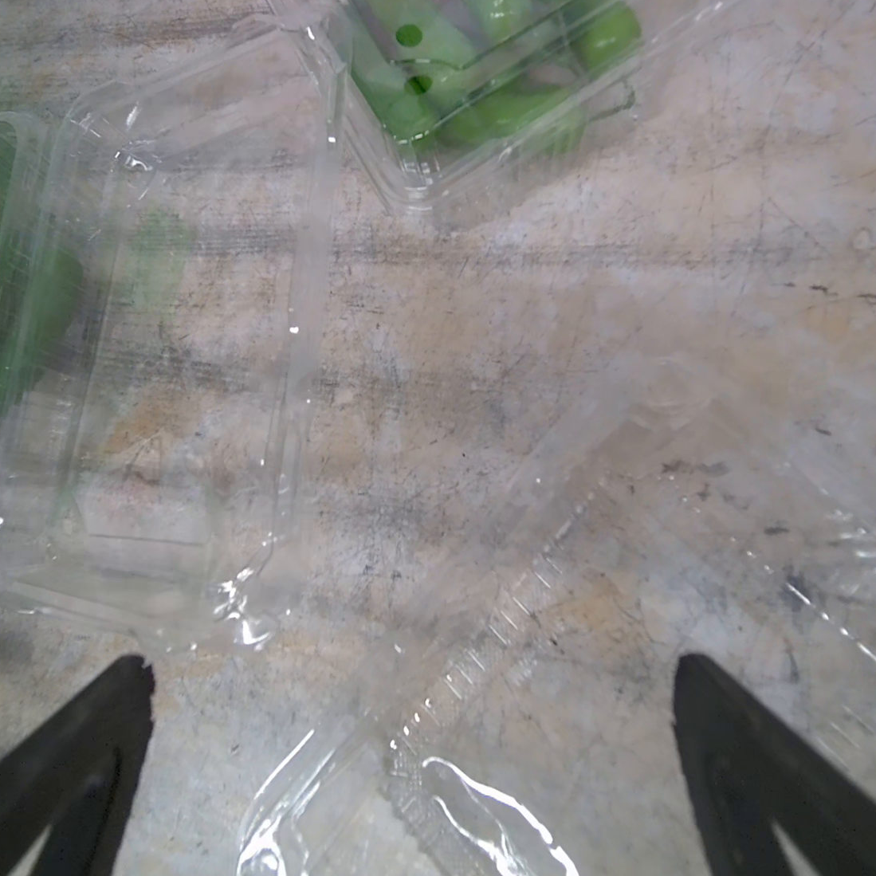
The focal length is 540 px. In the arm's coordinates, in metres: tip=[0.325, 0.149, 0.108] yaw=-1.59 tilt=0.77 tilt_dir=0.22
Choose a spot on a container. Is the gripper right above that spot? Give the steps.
Container: at (669, 538)
Spot straight below the gripper: (474, 626)
Gap right in the picture: about 0.067 m
Gap up in the picture: about 0.027 m
Picture right, in the arm's axes = (cos(yaw), sin(yaw)) = (cos(-1.59), sin(-1.59)) = (-0.019, -1.000)
Picture up, in the arm's axes = (-sin(yaw), cos(yaw)) = (1.000, -0.019)
Move = gap right * picture right + gap up * picture up = 0.067 * (-0.019, -1.000) + 0.027 * (1.000, -0.019) = (0.026, -0.068) m
Goal = tip + move = (0.325, 0.149) + (0.026, -0.068) = (0.351, 0.081) m
Length of the move = sqrt(0.026^2 + (-0.068)^2) = 0.073 m
Lined up (within 0.02 m)? 0.073 >= 0.02, so no
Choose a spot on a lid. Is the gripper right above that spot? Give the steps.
Lid: at (149, 438)
Spot straight below the gripper: (474, 626)
Gap right in the picture: about -0.139 m
Gap up in the picture: about 0.066 m
Picture right, in the arm's axes = (cos(yaw), sin(yaw)) = (cos(-1.59), sin(-1.59)) = (-0.019, -1.000)
Picture up, in the arm's axes = (-sin(yaw), cos(yaw)) = (1.000, -0.019)
Move = gap right * picture right + gap up * picture up = -0.139 * (-0.019, -1.000) + 0.066 * (1.000, -0.019) = (0.069, 0.138) m
Goal = tip + move = (0.325, 0.149) + (0.069, 0.138) = (0.394, 0.287) m
Length of the move = sqrt(0.069^2 + 0.138^2) = 0.154 m
Lined up (within 0.02 m)? 0.154 >= 0.02, so no
